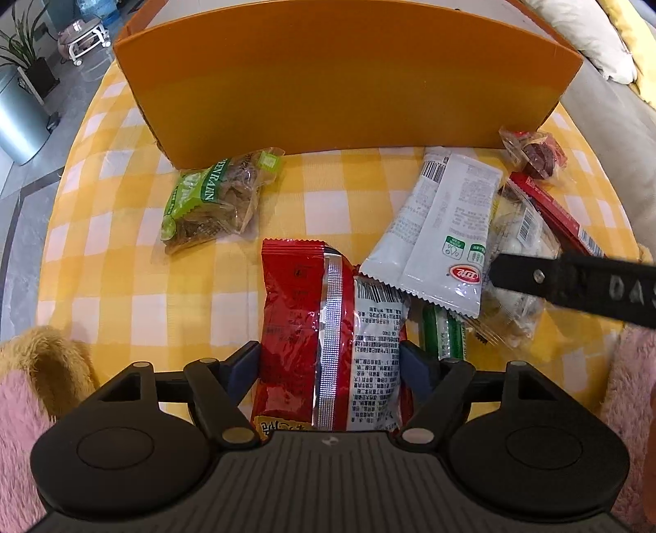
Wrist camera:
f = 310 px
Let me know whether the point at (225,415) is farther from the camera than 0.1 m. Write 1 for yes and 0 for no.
0

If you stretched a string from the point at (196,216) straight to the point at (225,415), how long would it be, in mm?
About 125 mm

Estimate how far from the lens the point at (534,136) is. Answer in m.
About 0.19 m

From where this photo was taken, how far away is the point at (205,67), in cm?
About 12 cm

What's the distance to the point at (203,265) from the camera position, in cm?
About 18 cm

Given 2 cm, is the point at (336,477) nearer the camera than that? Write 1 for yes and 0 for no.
0

